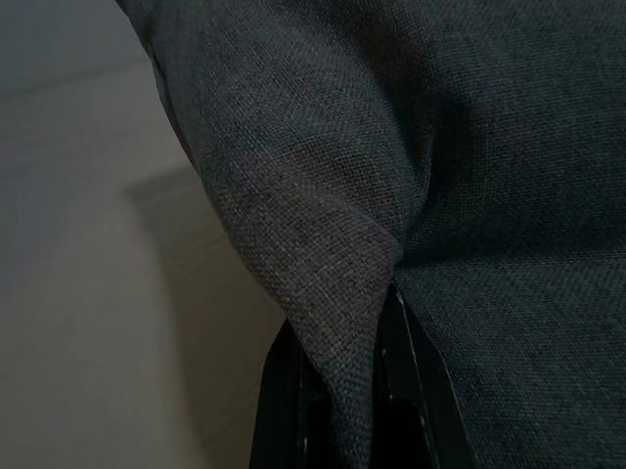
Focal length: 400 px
Prompt: Which is further off, the grey fabric at (439,146) or pixel (361,373)?
Response: the grey fabric at (439,146)

Prompt: closer to camera: pixel (480,71) or pixel (302,436)?
Response: pixel (302,436)

Prompt: Let me know the depth of pixel (601,120). Give it in mm.
Response: around 80 mm

Prompt: How far does pixel (296,151) lie from the point of view of this shot? Give it in mm.
Response: around 80 mm

Prompt: What's the distance to pixel (503,425) from the camera position? Give it in mm.
Response: around 75 mm

Prompt: What's the camera's distance to pixel (300,344)? Give it in mm.
Response: around 67 mm

Prompt: How far off is pixel (296,151) from the grey fabric at (439,146)? Give it in mm.
Response: around 33 mm

